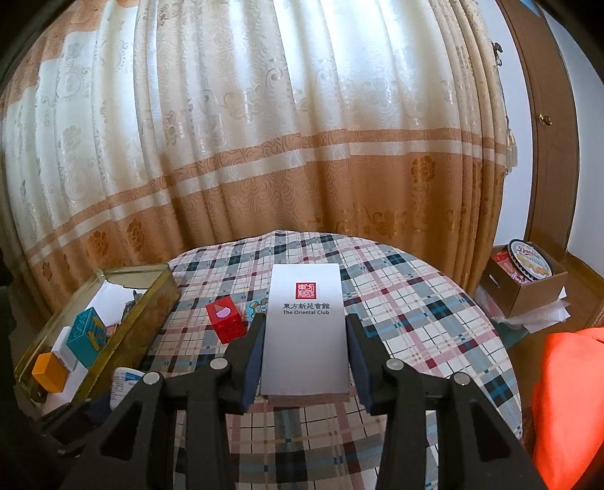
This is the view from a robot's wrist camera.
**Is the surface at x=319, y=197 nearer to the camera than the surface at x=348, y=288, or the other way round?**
surface at x=348, y=288

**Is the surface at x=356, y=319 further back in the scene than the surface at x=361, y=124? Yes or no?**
no

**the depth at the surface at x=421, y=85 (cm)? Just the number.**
42.5

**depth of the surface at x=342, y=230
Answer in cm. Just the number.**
52.7

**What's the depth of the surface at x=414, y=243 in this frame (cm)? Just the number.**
65.7

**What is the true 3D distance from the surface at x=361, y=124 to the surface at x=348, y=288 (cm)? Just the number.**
42.1

